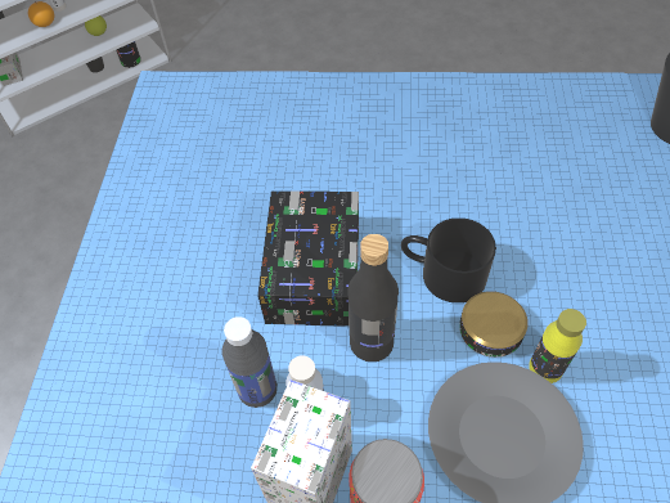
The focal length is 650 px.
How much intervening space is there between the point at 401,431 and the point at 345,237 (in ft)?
0.867

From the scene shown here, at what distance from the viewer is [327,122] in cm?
113.0

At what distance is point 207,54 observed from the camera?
2353 millimetres

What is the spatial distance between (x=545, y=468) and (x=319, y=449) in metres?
0.305

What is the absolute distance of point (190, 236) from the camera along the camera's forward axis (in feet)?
3.287

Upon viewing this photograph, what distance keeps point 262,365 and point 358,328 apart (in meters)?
0.128

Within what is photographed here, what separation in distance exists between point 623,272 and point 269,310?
1.650 feet

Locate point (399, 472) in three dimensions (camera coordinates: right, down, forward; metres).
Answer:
(0.065, 0.225, 0.666)

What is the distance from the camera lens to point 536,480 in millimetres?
774

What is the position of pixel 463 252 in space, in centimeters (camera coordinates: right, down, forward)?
(18.8, 0.2, 96.3)

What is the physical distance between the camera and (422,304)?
3.022 feet

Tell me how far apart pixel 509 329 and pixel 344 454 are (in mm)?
276

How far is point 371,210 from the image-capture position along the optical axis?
3.341ft

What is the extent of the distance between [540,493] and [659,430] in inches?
6.98

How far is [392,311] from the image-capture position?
78.2 cm

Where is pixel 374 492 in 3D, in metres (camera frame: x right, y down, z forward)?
(0.040, 0.241, 0.656)

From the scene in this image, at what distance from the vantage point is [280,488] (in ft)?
2.151

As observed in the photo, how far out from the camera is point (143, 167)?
3.563 feet
